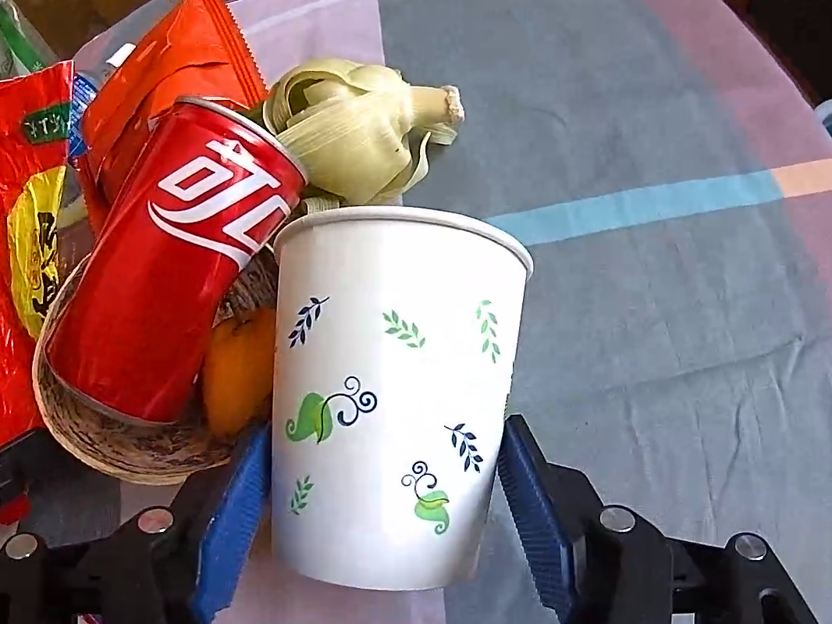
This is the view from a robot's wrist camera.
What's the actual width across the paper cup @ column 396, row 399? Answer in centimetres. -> 5.4 cm
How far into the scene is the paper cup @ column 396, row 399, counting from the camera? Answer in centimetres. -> 9.5 cm
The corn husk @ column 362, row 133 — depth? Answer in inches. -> 5.8 in
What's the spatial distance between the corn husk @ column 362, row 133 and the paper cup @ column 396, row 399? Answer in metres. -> 0.092 m
